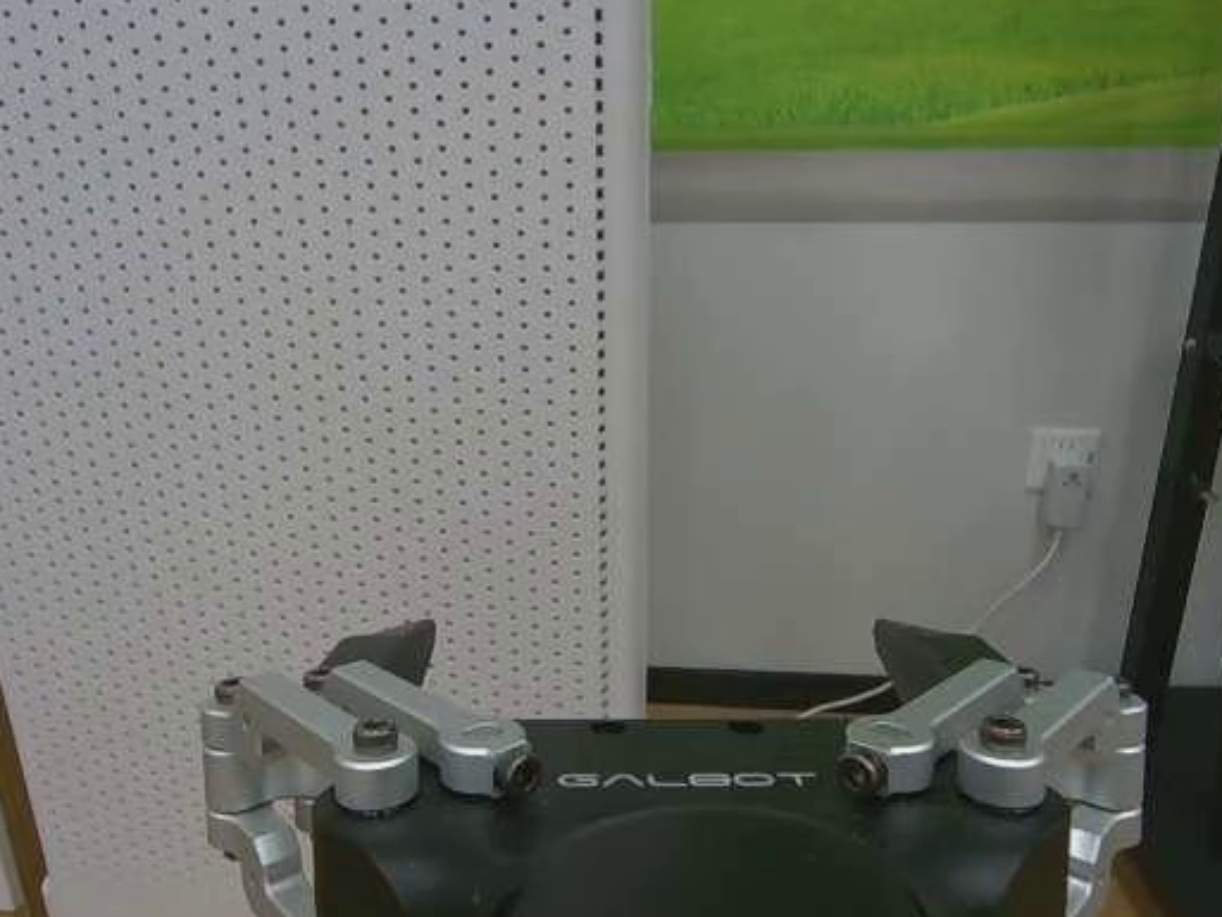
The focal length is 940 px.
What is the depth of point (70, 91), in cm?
63.1
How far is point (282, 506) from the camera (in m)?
0.720
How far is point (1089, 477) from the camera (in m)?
1.189
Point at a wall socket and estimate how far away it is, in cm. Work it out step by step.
Location: (1073, 446)
Edge pixels: (1030, 458), (1096, 458)
Apparent size = 1096 - 1030 = 66 px
True size ≈ 8.1 cm
Distance from the camera = focal length · true size / apparent size = 940 · 8.1 / 66 = 115.4 cm
